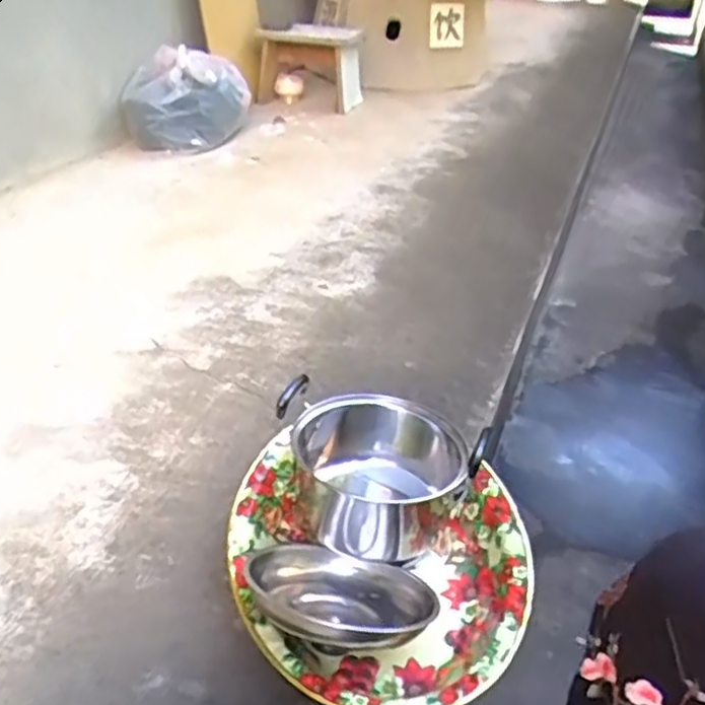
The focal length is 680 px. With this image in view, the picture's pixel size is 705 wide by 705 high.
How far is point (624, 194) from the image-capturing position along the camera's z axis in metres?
2.059

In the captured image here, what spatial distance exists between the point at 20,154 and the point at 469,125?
3.910ft

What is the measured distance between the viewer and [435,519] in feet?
2.606

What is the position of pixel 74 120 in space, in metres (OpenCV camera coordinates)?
(-0.701, -0.586, 1.710)

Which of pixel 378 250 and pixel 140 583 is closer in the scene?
pixel 140 583

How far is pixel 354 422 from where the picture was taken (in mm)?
906

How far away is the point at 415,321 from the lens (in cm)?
114.7

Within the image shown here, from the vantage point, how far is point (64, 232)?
1373 mm

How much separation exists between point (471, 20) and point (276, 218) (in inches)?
44.56

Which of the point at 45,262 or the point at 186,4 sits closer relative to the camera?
the point at 45,262

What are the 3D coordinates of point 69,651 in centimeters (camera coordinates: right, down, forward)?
(-26.9, 28.5, 65.1)

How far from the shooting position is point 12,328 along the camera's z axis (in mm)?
1092

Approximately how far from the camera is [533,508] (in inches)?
40.32

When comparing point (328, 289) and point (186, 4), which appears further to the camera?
point (186, 4)

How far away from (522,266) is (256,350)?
0.563 metres

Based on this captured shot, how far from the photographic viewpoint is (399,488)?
845 mm

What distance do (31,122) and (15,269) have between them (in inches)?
21.84

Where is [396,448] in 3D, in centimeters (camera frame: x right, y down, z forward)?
(5.8, 12.7, 90.7)

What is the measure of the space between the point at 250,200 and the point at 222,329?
51.9 centimetres

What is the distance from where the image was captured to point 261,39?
1.969 meters

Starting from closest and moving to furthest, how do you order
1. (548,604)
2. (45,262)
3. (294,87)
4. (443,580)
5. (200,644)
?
(200,644), (443,580), (548,604), (45,262), (294,87)

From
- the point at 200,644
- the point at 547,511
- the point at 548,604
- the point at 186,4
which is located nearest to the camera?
the point at 200,644

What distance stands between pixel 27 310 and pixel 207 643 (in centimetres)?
70.4
